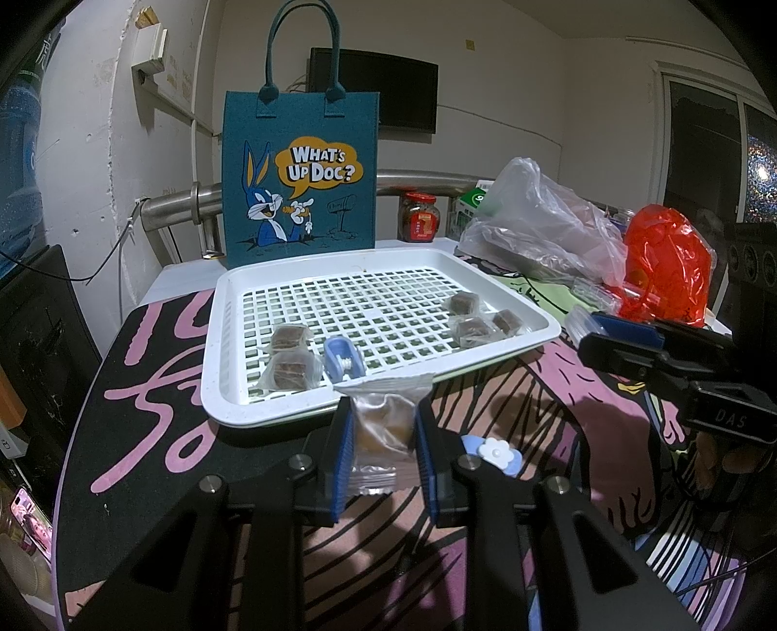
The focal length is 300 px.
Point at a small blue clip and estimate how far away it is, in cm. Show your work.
Pixel: (344, 360)
Endpoints: (324, 362), (360, 353)
Size in pixels = √((360 - 324)² + (362 - 353)²) = 37 px
Physical size ≈ 2.7 cm
Distance = focal length × physical size / size in pixels = 300 × 2.7 / 37 = 21.9 cm
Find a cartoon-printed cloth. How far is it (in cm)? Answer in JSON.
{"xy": [381, 570], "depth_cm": 11.4}
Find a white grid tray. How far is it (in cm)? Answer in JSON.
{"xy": [381, 299], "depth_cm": 34.0}
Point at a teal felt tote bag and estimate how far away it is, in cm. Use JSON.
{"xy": [297, 156], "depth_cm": 41.0}
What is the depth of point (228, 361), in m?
0.215
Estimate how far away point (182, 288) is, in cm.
37.4
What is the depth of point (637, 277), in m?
0.362
